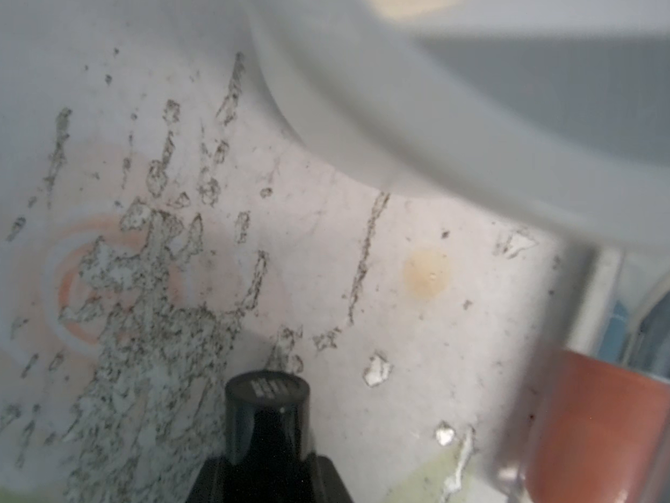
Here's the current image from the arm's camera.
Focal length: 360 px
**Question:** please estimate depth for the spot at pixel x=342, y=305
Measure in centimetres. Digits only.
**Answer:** 9.6

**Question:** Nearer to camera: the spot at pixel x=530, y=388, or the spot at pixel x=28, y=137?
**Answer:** spot at pixel x=28, y=137

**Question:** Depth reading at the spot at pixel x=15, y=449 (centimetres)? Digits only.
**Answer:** 7.9

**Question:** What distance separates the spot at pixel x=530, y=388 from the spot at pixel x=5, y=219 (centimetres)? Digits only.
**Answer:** 14.3

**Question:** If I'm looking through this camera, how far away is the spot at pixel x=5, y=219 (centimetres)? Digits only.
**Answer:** 7.6

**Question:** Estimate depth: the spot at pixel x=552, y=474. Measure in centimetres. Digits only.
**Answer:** 9.7

